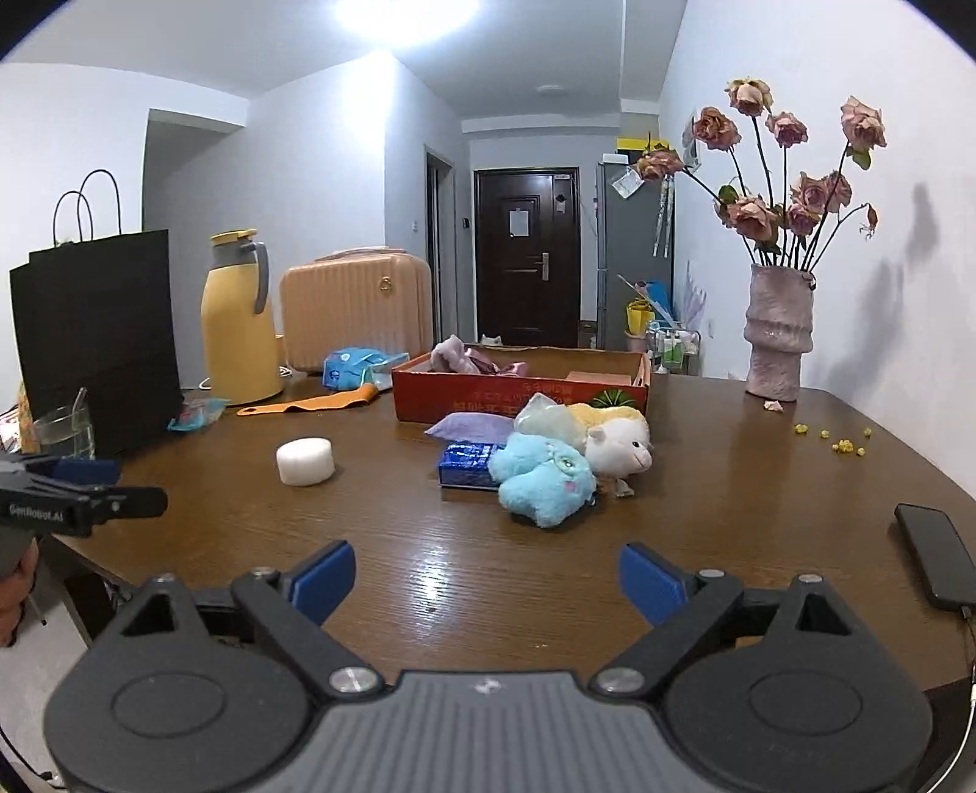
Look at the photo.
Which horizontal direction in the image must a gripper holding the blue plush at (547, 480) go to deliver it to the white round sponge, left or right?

left

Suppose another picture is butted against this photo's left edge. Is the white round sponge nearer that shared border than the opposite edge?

yes

